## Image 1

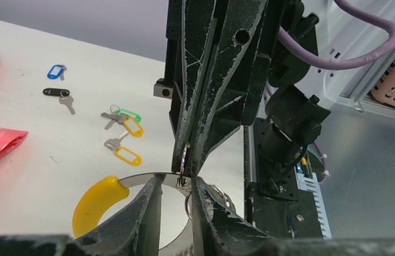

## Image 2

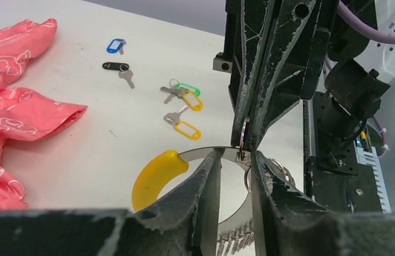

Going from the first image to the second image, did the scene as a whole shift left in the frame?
no
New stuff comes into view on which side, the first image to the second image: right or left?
left
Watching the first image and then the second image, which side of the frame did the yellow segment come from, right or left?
left
